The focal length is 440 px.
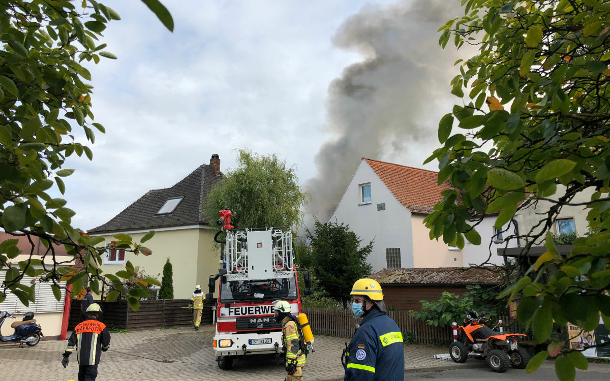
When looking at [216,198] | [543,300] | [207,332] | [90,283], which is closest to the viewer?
[543,300]

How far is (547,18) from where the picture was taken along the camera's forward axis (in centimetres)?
337

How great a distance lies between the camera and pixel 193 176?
30859mm

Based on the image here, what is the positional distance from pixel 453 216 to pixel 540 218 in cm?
2359

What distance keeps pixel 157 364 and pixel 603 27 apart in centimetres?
1305

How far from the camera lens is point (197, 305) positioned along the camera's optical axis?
66.0 feet

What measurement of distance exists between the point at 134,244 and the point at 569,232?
75.5 feet

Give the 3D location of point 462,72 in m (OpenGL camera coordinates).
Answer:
(1.39, 1.04, -3.87)

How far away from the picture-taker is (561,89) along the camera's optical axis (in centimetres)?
219

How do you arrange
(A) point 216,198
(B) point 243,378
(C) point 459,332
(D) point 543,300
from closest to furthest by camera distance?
(D) point 543,300 < (B) point 243,378 < (C) point 459,332 < (A) point 216,198

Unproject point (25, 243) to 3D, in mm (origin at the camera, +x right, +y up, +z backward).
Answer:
(-8622, -1624, -13547)

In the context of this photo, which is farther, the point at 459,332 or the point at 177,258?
the point at 177,258

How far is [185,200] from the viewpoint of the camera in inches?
1136

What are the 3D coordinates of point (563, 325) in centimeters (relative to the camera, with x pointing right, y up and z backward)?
(89, -47, -152)

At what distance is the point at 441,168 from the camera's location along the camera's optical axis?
2.21 metres

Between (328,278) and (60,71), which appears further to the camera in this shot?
(328,278)

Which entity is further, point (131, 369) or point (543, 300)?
point (131, 369)

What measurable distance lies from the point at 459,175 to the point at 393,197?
2494 centimetres

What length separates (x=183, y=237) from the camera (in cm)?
2597

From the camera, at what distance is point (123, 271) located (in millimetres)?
2645

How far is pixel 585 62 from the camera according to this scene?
223 cm

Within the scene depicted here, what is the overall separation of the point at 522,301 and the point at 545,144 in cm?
82

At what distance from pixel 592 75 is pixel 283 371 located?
10.5 metres
